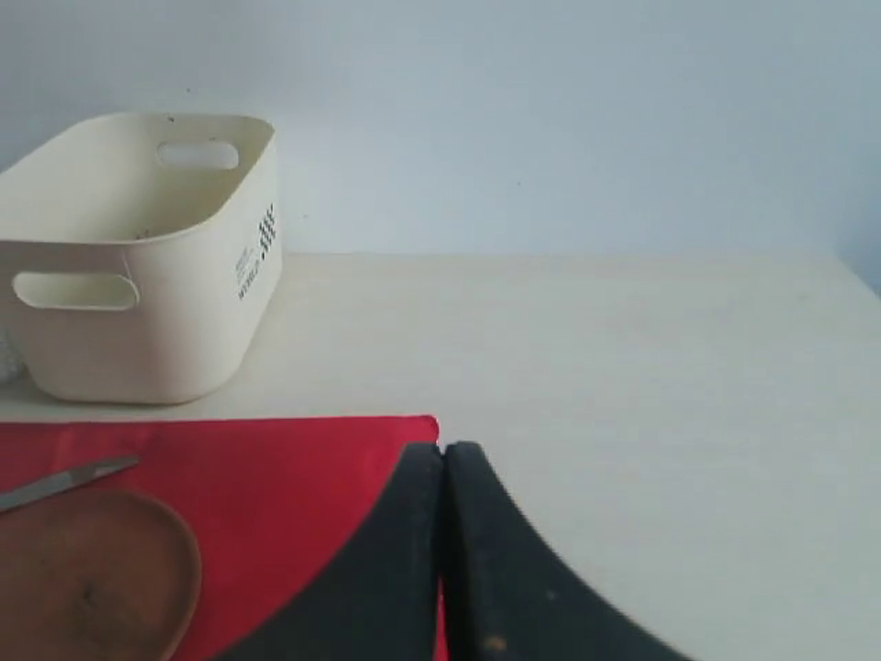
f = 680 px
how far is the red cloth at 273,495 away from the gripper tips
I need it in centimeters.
about 33.8 cm
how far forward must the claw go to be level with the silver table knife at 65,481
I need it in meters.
about 0.271 m
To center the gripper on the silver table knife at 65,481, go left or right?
left
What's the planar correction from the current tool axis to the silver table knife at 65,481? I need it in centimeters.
23.5 cm to the left / 18.5 cm down
